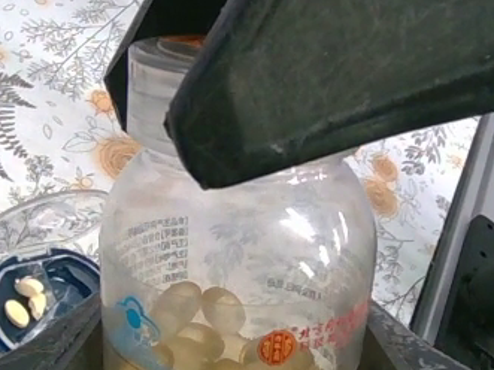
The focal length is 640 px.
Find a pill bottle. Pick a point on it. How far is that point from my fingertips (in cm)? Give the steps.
Where the fingertips would meet: at (229, 308), depth ≈ 14.9 cm
Pill bottle: at (238, 264), depth ≈ 10.0 cm
Forward = object depth - fingertip depth = 10.0 - 14.9 = -4.9 cm
Right of the fingertips ≈ 0.2 cm
Down from the fingertips ≈ -1.3 cm
Distance = √(forward² + right² + down²) = √((-4.9)² + 0.2² + (-1.3)²) = 5.1 cm
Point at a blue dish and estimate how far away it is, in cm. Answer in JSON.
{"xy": [66, 272], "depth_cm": 36.2}
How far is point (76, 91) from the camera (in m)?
0.47
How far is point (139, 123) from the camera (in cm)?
10.0
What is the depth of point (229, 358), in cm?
10.3
